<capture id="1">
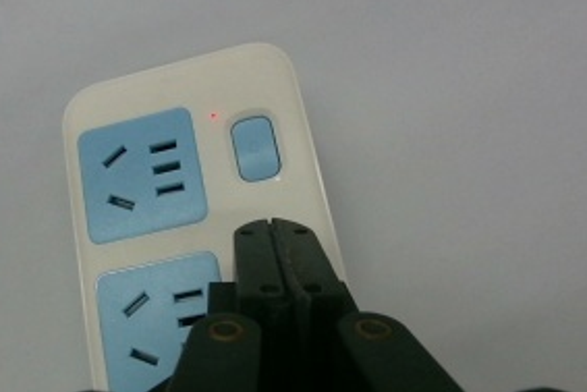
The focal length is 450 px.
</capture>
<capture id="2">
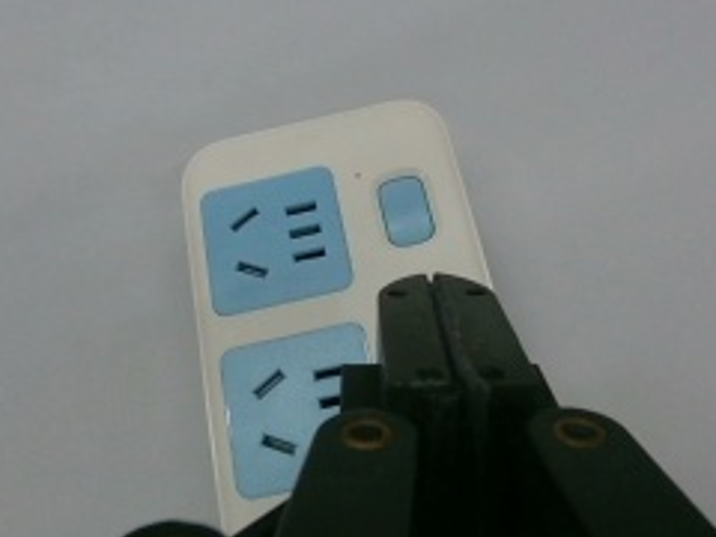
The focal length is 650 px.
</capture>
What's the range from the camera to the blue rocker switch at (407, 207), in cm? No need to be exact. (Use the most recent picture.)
16
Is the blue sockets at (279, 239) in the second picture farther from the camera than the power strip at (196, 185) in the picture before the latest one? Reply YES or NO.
YES
